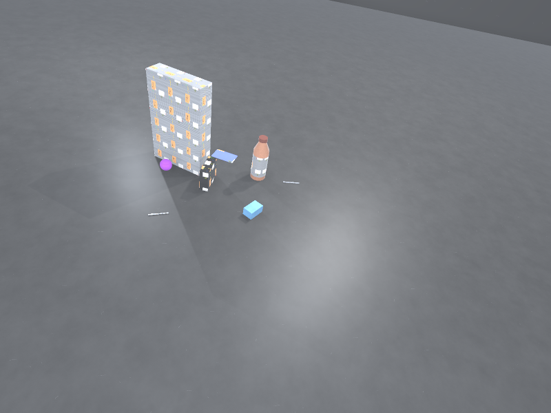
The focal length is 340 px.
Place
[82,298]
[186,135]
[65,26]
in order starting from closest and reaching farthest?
[82,298] → [186,135] → [65,26]

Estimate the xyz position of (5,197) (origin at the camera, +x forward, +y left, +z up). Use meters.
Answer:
(0.967, 0.774, 0.025)

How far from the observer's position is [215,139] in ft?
4.445

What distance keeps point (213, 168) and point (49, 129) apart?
648 millimetres

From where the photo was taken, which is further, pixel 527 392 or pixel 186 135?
pixel 186 135

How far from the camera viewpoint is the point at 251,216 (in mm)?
1048

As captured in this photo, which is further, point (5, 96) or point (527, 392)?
point (5, 96)

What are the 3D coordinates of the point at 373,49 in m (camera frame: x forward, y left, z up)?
(2.602, -0.756, 1.213)

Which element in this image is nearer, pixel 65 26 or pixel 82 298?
pixel 82 298

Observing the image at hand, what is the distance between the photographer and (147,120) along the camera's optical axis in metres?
1.375

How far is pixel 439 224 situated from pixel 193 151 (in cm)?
88.0

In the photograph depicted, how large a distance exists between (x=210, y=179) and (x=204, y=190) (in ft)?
0.134

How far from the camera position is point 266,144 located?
3.685ft

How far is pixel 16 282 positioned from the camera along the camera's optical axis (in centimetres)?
78.8

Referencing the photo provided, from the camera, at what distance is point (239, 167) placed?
1243 millimetres

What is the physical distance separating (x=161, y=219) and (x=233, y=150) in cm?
44.4

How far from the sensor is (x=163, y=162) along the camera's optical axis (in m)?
1.138

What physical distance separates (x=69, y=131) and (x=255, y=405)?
113.7cm

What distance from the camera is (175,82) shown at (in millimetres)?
984

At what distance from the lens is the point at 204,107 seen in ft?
3.337

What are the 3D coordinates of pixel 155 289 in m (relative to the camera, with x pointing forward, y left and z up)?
(0.831, 0.296, -0.204)

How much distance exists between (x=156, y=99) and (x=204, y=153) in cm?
22.4

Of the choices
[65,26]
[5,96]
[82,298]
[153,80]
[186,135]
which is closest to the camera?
[82,298]
